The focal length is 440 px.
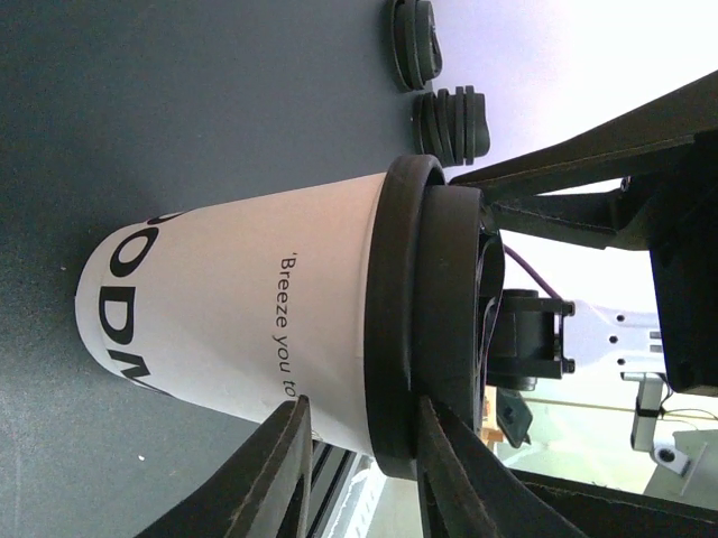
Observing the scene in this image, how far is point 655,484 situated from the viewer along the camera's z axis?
0.796 metres

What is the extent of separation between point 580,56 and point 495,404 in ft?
1.906

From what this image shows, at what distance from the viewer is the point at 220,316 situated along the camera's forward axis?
11.1 cm

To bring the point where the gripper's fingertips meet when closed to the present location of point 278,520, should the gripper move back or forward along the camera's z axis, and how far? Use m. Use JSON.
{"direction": "back", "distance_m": 0.029}

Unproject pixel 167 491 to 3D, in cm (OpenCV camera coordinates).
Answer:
(-7.9, 9.1, 18.0)

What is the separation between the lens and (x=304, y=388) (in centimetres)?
10.2

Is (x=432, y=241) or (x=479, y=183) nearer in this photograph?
(x=432, y=241)

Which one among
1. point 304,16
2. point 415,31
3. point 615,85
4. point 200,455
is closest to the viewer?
point 200,455

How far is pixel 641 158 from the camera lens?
0.112 metres

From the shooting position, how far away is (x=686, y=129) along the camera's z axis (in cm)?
10.7

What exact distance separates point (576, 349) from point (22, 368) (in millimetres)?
360

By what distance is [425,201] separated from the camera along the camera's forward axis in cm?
10.3

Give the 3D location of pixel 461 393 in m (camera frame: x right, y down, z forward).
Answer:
(0.021, 0.025, 0.091)

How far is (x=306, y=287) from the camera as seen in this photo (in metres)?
0.101

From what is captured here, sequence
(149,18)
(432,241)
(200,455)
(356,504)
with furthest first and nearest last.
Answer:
1. (356,504)
2. (200,455)
3. (149,18)
4. (432,241)

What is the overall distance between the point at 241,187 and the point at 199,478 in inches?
5.43

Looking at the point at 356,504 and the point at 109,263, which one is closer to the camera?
the point at 109,263

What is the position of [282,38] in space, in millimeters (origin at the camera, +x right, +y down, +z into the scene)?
(-45, -136, 254)

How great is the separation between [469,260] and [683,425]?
0.927 meters

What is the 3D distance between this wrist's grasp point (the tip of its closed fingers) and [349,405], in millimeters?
5

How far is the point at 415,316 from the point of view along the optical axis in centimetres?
9.4

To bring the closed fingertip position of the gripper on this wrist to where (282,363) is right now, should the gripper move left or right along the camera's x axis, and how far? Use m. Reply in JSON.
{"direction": "left", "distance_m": 0.019}

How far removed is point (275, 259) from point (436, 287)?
4.0cm

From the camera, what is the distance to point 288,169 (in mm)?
260

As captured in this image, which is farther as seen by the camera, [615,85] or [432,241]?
[615,85]

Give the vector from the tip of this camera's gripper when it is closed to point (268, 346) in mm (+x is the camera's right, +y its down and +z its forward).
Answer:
(-22, -15, 9)

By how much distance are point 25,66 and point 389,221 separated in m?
0.123
